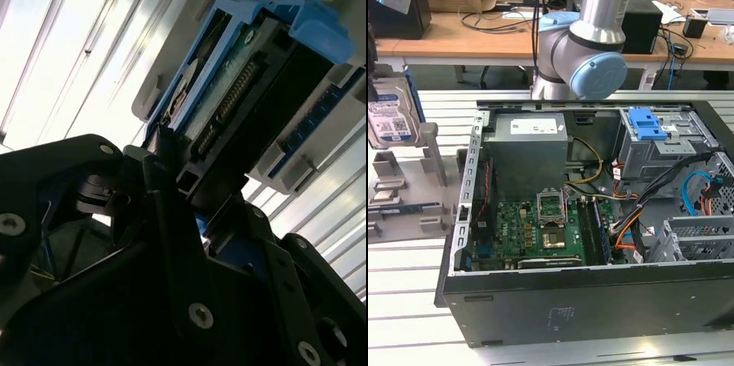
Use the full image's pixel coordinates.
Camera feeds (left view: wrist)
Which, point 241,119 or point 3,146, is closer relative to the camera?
point 241,119

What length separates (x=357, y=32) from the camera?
159 mm

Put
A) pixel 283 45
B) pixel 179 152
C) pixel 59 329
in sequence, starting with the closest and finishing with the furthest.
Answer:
pixel 59 329 → pixel 283 45 → pixel 179 152

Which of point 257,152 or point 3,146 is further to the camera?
point 3,146

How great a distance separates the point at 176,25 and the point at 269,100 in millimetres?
213

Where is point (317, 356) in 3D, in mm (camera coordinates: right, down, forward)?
(29, 38, 71)

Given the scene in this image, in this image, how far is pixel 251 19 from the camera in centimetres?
12.3

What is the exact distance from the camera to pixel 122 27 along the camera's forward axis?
287mm

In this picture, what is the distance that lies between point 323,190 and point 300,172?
2.49 inches

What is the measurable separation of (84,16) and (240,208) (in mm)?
249

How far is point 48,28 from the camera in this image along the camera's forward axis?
285mm

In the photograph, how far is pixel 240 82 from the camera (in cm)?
10.9

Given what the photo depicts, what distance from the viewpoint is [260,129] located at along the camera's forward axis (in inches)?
4.25

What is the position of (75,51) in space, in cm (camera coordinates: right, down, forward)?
(-10.1, -12.4, 29.7)

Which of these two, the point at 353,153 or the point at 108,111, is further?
the point at 353,153

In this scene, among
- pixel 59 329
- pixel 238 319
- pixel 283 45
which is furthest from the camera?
pixel 283 45

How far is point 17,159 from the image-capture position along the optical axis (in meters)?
0.084

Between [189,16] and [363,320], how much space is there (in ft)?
0.866

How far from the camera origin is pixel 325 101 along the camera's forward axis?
12.14 inches

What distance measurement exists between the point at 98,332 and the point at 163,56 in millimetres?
275

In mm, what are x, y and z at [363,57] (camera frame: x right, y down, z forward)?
(93, -64, 166)

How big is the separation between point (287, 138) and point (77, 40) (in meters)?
0.227

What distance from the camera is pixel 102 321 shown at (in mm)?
62
